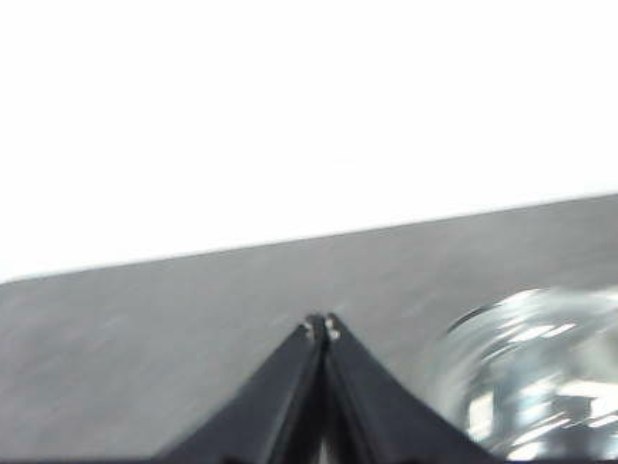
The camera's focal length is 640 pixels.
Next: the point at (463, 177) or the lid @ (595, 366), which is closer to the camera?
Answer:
the lid @ (595, 366)
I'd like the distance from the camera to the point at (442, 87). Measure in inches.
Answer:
32.9 in
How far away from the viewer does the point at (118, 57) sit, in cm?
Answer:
76.0 cm
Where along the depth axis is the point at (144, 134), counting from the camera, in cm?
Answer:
80.5 cm
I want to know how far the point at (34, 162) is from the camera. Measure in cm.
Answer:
80.2 cm
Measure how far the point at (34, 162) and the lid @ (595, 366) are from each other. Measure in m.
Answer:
0.694 m
